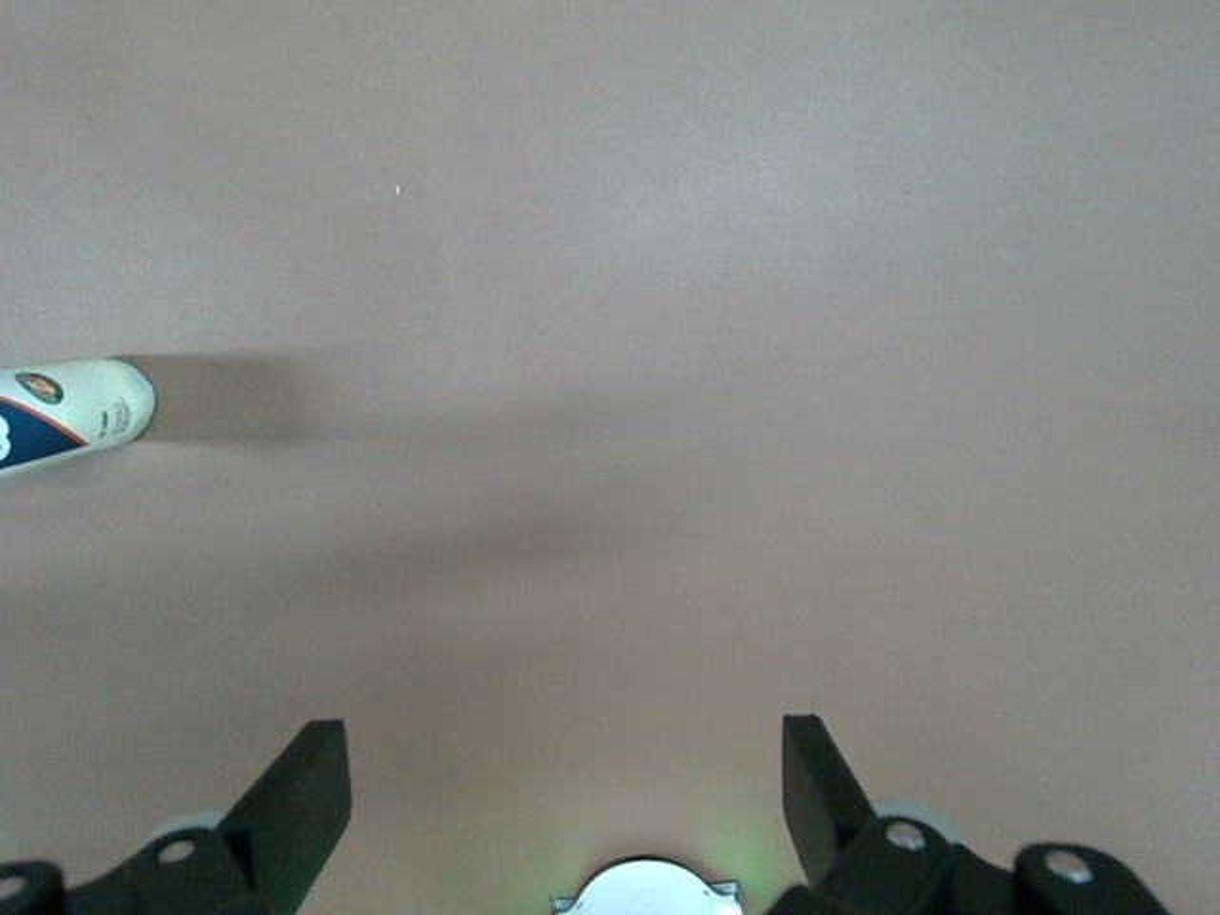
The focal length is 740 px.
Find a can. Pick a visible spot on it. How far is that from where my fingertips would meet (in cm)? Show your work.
Where the fingertips would meet: at (566, 729), depth: about 16.4 cm
Can: at (67, 420), depth: about 50.5 cm
Ahead = object depth - fingertip depth = 50.5 - 16.4 = 34.1 cm
Right of the fingertips: about -36.7 cm
Down from the fingertips: about -8.8 cm
Distance = sqrt(ahead^2 + right^2 + down^2) = sqrt(34.1^2 + (-36.7)^2 + (-8.8)^2) = 50.9 cm
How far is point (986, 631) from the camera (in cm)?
66.0
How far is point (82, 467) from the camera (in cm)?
63.1
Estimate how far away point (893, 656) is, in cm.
66.7
